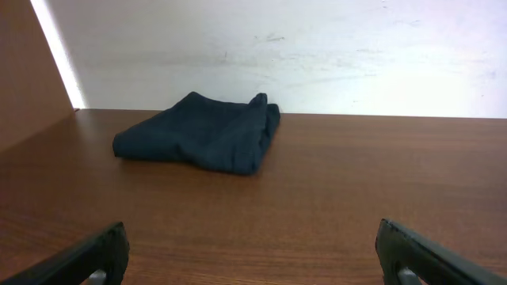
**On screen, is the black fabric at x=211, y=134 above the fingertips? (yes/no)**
Yes.

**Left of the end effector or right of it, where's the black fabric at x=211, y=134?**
Going by the photo, left.

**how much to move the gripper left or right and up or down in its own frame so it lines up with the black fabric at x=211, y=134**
Go 78 millimeters to the left and 122 millimeters down.

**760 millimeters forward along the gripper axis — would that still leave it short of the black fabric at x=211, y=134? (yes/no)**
No.

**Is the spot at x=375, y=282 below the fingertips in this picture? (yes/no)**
Yes.

